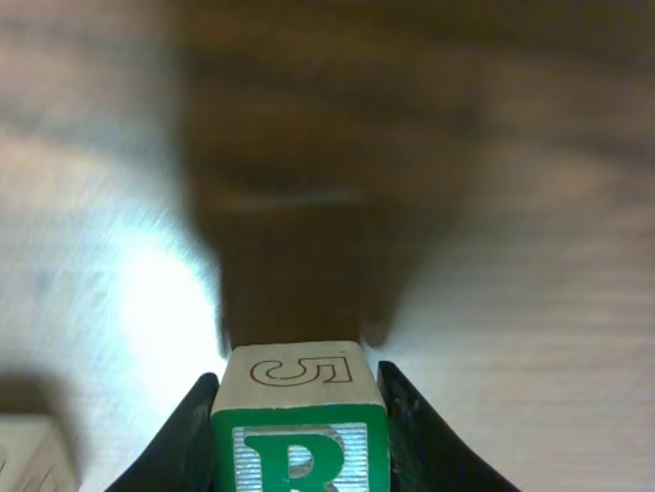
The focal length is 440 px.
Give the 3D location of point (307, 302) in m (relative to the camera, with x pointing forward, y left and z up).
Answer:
(0.098, 0.005, -0.012)

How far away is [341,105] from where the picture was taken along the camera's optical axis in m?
0.08

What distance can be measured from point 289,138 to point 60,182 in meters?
0.04

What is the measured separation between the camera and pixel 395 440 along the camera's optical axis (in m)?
0.07

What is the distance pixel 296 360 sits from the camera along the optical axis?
92mm

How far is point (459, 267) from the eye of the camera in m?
0.10

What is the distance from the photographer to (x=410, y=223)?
92 millimetres

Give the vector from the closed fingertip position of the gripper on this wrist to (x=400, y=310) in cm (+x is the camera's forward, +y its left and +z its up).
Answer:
(0.6, -2.5, 2.0)

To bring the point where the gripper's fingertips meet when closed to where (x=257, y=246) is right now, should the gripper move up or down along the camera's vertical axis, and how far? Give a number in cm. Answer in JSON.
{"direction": "up", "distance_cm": 3.4}

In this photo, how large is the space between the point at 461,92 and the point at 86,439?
12.2cm

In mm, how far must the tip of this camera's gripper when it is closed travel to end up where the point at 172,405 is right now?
34

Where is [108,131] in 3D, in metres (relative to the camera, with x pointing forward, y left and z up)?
(0.078, 0.040, 0.021)

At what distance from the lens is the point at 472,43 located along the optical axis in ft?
0.25

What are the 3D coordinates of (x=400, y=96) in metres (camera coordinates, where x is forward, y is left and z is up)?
(0.080, -0.013, 0.027)

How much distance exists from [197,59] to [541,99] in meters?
0.06

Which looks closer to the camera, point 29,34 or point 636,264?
point 29,34

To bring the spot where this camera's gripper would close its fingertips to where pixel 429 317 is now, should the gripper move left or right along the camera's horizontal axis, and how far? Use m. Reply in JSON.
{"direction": "right", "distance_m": 0.032}

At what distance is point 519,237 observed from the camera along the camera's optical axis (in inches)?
3.74

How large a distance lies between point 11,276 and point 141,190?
0.120 feet

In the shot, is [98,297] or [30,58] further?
[98,297]

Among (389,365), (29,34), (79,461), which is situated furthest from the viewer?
(79,461)

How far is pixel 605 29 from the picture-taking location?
3.10 inches

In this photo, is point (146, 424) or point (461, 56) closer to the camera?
point (461, 56)

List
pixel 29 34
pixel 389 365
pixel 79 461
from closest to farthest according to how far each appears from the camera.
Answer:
pixel 29 34, pixel 389 365, pixel 79 461

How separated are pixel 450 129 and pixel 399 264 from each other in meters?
0.03

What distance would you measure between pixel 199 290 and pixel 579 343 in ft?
0.29

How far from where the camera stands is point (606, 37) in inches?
3.12
